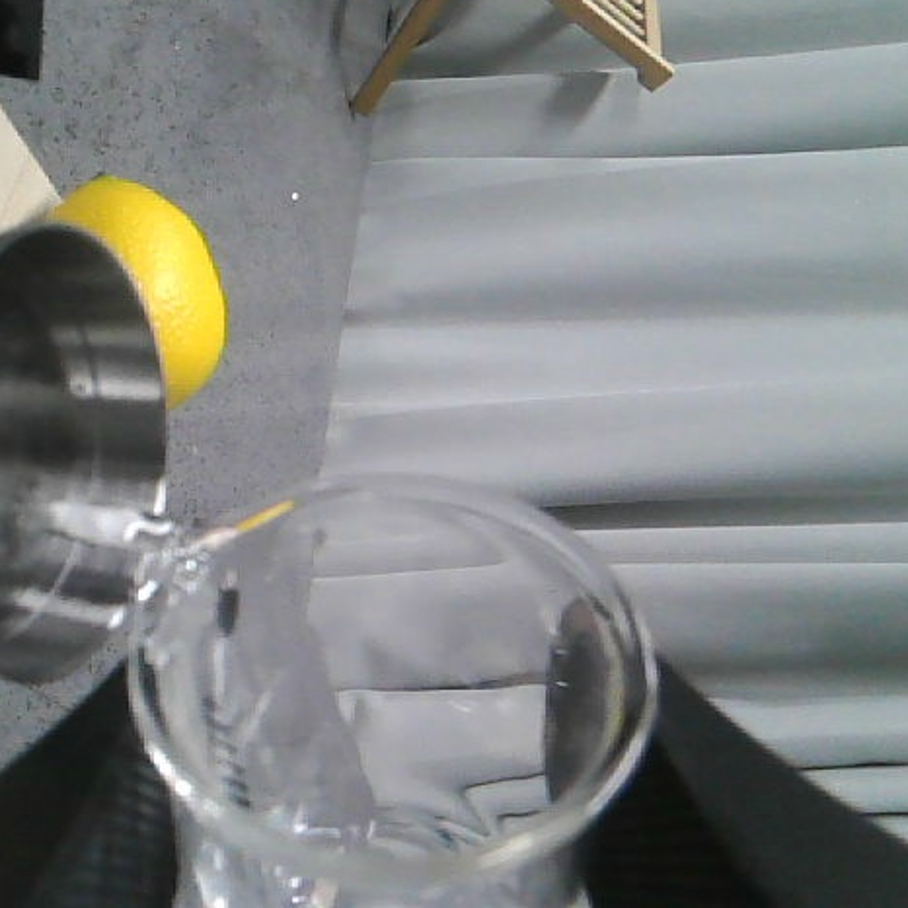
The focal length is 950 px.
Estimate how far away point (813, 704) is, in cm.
56.0
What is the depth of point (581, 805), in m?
0.082
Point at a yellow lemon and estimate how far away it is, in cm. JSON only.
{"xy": [147, 230], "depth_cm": 32.6}
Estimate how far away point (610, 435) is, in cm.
67.8
